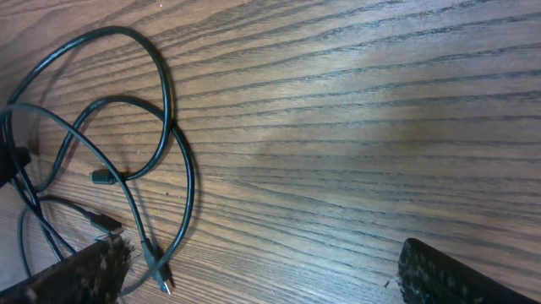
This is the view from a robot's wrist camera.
I need to move sideways to line up with the plug seen at [162, 275], and the move is 8.5 centimeters left.
The gripper's remaining advance to be level with the plug seen at [162, 275] is 8.6 centimeters.
